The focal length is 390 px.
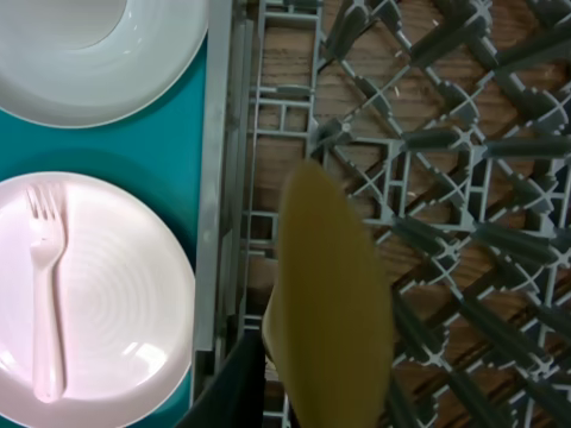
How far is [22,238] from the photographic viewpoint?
265mm

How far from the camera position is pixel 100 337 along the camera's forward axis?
10.91 inches

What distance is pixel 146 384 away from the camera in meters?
0.280

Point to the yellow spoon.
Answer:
(326, 297)

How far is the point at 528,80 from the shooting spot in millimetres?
251

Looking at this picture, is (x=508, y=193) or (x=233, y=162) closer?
(x=233, y=162)

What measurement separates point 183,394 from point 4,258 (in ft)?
0.528

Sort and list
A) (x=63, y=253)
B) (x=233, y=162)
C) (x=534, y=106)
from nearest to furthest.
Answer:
(x=233, y=162) → (x=534, y=106) → (x=63, y=253)

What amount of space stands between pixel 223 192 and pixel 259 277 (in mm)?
110

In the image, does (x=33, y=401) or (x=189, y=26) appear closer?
(x=189, y=26)

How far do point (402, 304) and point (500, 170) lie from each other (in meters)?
0.110

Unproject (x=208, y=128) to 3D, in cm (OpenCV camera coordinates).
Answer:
(-3.3, -3.6, 16.4)

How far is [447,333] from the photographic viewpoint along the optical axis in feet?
0.901

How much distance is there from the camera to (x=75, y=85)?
0.832 ft

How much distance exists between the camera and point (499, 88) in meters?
0.254

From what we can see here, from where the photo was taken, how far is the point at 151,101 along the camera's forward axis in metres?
0.243

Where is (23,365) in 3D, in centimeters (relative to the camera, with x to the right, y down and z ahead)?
(-19.6, 11.3, 28.0)

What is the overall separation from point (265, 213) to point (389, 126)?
100 millimetres
